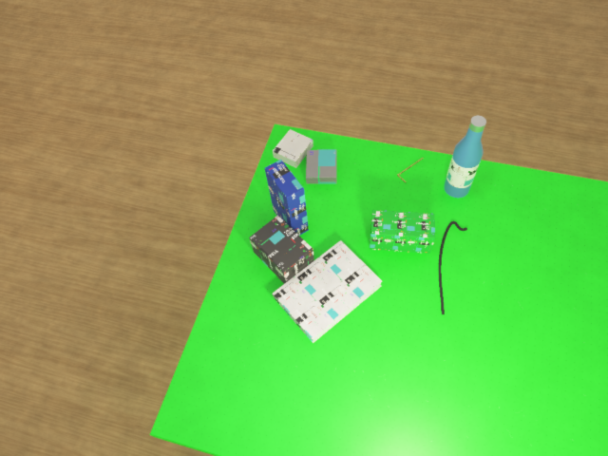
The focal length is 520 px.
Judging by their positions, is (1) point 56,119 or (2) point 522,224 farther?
(1) point 56,119

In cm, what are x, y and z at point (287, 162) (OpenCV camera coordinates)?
(-4.2, -16.3, 129.7)

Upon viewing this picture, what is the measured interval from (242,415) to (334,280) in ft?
1.075

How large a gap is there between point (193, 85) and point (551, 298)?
6.202 feet

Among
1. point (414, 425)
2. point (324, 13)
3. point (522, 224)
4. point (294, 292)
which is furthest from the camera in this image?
point (324, 13)

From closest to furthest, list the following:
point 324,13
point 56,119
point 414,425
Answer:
1. point 414,425
2. point 56,119
3. point 324,13

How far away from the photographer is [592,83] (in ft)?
7.494

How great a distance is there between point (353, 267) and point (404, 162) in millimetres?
328

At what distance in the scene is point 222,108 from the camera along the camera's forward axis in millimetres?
2346

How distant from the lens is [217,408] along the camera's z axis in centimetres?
100.8

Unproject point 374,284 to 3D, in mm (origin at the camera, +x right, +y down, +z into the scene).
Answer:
(150, 120, 1093)

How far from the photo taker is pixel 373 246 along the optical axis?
1150mm

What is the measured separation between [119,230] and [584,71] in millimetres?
2133

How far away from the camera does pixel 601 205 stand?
3.884ft

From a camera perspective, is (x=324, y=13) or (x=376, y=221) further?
(x=324, y=13)

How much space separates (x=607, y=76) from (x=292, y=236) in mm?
1943

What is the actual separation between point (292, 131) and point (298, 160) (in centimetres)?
8.7

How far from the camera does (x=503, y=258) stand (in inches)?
44.56

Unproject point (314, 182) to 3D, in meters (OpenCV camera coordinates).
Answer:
(0.027, -0.110, 1.260)

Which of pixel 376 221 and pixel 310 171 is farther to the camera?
pixel 310 171

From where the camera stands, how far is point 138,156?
2.235 metres

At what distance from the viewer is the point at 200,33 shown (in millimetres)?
2619

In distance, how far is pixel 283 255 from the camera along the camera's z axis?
1090 millimetres
